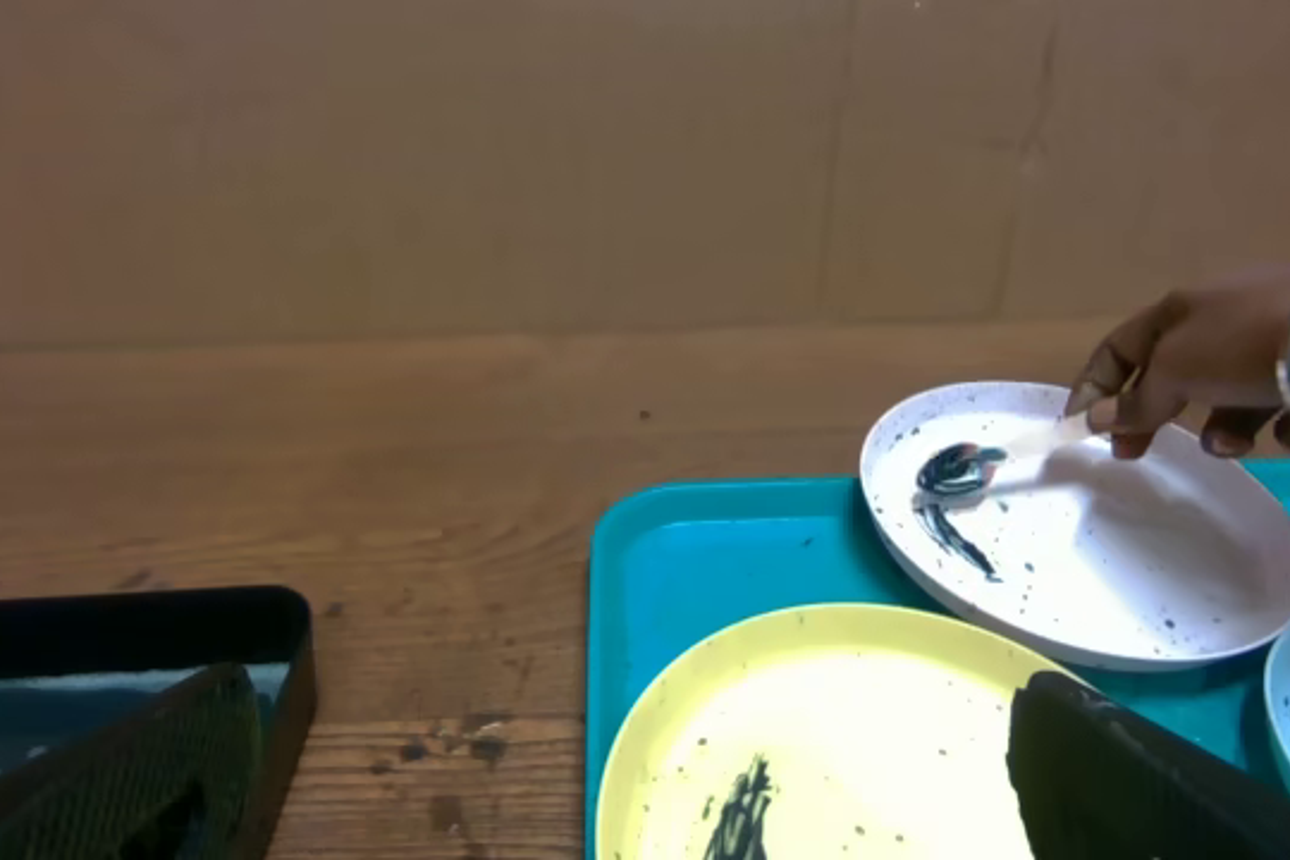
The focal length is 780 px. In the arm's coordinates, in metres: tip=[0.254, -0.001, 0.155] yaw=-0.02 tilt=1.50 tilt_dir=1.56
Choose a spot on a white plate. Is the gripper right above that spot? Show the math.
White plate: pixel (1145, 550)
Spot straight below the gripper: below the picture
Offset right in the picture ≈ 0.234 m
Offset up in the picture ≈ 0.217 m
Picture right, in the arm's axes = (cos(yaw), sin(yaw)) = (cos(-0.02), sin(-0.02)) = (1.000, -0.020)
Picture up, in the arm's axes = (-sin(yaw), cos(yaw)) = (0.020, 1.000)
Move = offset right × picture right + offset up × picture up = 0.234 × (1.000, -0.020) + 0.217 × (0.020, 1.000) = (0.238, 0.212) m
Goal = tip + move = (0.254, -0.001) + (0.238, 0.212) = (0.492, 0.211) m
Length of the move = √(0.238² + 0.212²) = 0.319 m
Lined up (within 0.02 m)? 0.319 ≥ 0.02, so no
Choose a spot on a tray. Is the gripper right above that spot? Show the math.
Tray: pixel (715, 550)
Spot straight below the gripper: below the picture
Offset right in the picture ≈ 0.036 m
Offset up in the picture ≈ 0.232 m
Picture right, in the arm's axes = (cos(yaw), sin(yaw)) = (cos(-0.02), sin(-0.02)) = (1.000, -0.020)
Picture up, in the arm's axes = (-sin(yaw), cos(yaw)) = (0.020, 1.000)
Move = offset right × picture right + offset up × picture up = 0.036 × (1.000, -0.020) + 0.232 × (0.020, 1.000) = (0.041, 0.231) m
Goal = tip + move = (0.254, -0.001) + (0.041, 0.231) = (0.295, 0.230) m
Length of the move = √(0.041² + 0.231²) = 0.235 m
Lined up (within 0.02 m)? 0.235 ≥ 0.02, so no
